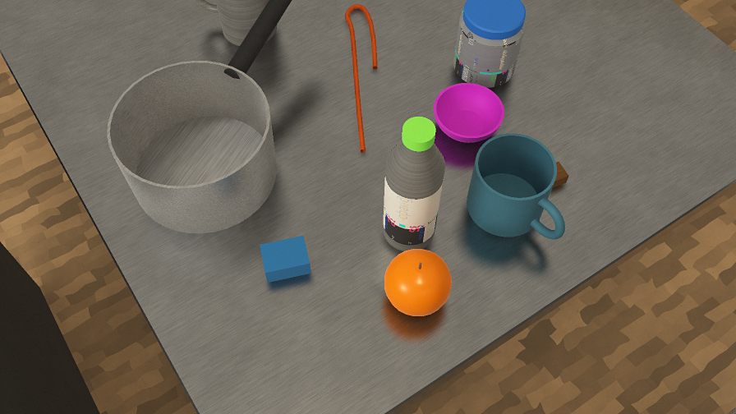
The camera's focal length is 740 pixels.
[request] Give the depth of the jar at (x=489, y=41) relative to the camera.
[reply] It's about 858 mm away.
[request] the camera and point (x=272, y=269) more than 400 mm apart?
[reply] Yes.
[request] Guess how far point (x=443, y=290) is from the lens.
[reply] That's 728 mm.
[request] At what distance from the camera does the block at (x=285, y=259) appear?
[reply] About 774 mm.
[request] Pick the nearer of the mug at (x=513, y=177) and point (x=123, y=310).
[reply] The mug at (x=513, y=177) is in front.
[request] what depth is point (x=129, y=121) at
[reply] The camera is 821 mm from point (x=129, y=121).
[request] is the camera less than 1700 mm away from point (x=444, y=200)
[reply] Yes.
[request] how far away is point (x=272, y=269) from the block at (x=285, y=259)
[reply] My estimate is 18 mm.
